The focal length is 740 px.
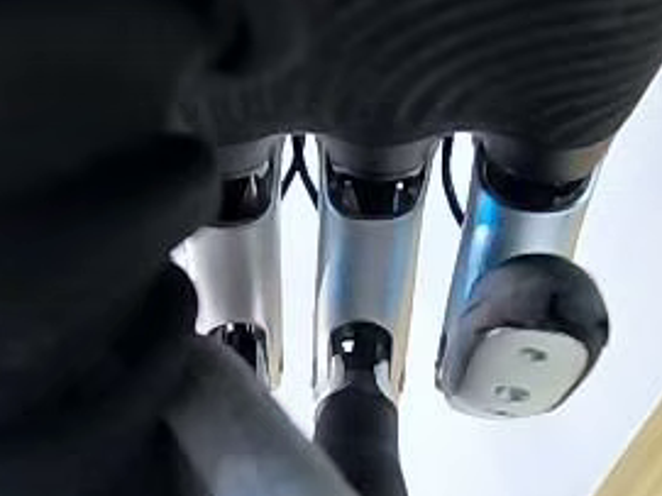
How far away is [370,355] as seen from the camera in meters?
0.128

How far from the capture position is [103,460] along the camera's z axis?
0.058m

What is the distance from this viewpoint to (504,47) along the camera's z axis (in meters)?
0.067

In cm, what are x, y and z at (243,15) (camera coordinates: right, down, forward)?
(-0.6, -1.5, 5.4)

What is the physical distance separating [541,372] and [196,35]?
87 mm

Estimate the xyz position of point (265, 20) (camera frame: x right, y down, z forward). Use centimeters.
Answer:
(-0.5, -1.5, 5.6)

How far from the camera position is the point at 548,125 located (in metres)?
0.080

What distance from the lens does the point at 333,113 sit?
7.1cm

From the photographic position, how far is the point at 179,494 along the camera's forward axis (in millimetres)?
74

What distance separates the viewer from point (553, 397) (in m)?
0.126

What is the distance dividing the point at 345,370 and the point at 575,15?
7.5cm

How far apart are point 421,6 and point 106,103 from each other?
2.7 centimetres

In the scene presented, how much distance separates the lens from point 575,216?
4.52 inches

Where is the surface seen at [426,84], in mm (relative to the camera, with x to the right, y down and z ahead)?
(8, -14, 70)

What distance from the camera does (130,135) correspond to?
1.97 inches
